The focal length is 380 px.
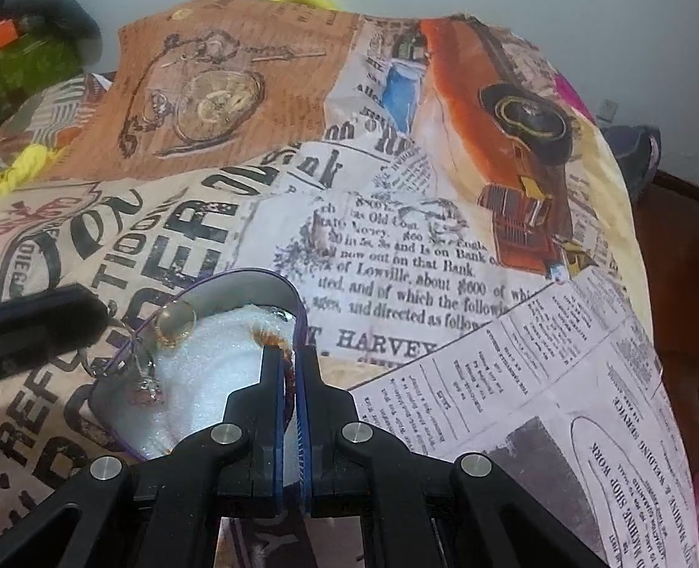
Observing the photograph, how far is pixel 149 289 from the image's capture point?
7.38 inches

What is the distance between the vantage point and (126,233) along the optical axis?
0.203m

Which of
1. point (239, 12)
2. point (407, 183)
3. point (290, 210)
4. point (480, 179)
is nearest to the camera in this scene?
point (290, 210)

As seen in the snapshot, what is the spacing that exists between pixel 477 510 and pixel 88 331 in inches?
4.34

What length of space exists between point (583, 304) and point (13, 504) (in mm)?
311

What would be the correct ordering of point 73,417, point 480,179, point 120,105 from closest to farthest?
point 73,417 → point 480,179 → point 120,105

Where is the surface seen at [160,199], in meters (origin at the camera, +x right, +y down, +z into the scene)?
(-0.140, -0.063, 0.256)

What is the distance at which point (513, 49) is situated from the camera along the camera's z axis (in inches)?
19.17

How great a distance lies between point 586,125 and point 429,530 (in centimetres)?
57.5

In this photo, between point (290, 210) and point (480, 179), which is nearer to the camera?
point (290, 210)

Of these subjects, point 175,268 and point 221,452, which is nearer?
point 221,452

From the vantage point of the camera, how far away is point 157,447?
0.397 ft

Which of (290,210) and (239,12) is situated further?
(239,12)

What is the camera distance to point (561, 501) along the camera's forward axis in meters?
0.125

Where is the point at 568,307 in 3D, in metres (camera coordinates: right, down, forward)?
(0.126, 0.014, 0.192)

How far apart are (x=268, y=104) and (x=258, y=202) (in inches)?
9.68

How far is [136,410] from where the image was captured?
0.127m

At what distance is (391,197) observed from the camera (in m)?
0.240

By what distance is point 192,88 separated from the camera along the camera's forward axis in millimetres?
428

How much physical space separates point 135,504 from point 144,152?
0.454m

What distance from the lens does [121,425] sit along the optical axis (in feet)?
0.401

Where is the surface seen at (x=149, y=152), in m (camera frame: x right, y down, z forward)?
(-0.241, -0.163, 0.403)

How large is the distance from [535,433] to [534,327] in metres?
0.058
